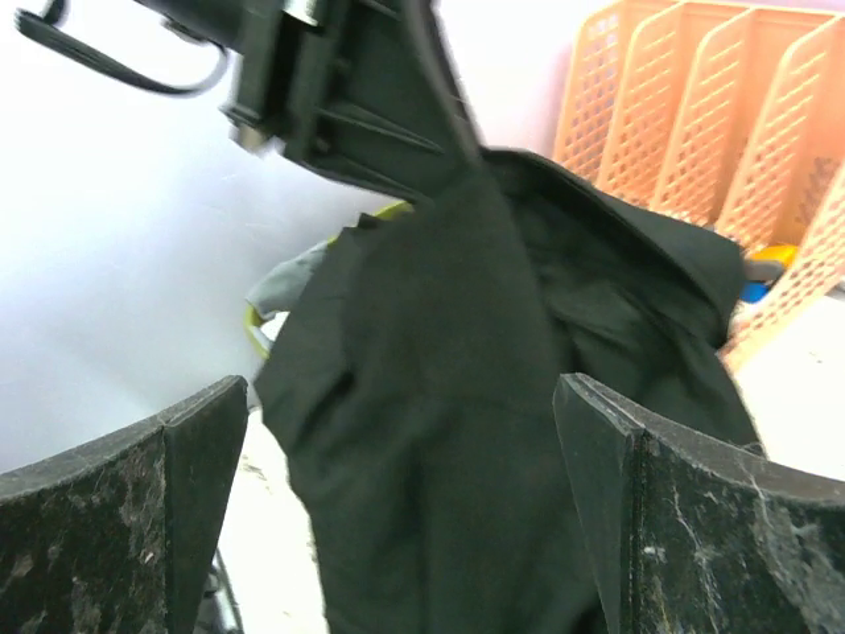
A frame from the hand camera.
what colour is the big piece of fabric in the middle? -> black
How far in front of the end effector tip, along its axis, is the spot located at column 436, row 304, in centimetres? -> 7.6
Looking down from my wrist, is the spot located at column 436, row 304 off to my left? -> nope
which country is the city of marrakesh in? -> marrakesh is in morocco.
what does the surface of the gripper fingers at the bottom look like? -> it's dark and covered in lighter speckles and scuffs.
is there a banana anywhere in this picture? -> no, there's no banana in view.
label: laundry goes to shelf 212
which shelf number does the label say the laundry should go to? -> the label says shelf 212.
